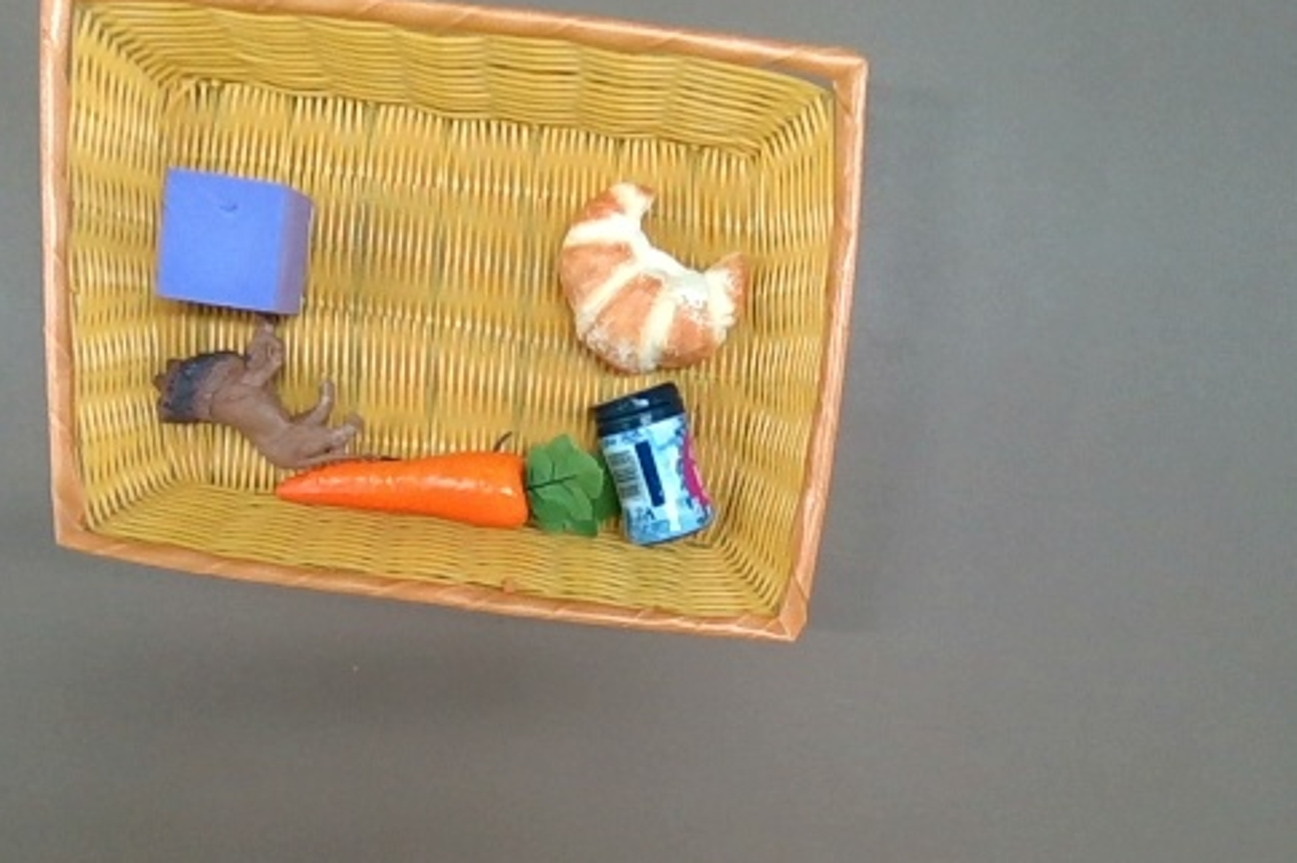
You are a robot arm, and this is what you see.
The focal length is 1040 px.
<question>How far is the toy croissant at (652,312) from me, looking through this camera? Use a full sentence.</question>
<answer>The toy croissant at (652,312) is at a depth of 52.2 centimetres.</answer>
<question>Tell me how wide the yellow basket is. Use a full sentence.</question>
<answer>Side to side, the width of the yellow basket is about 39.2 centimetres.</answer>
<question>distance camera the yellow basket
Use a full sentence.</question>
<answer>In this image, the depth of the yellow basket is roughly 55.2 centimetres.</answer>
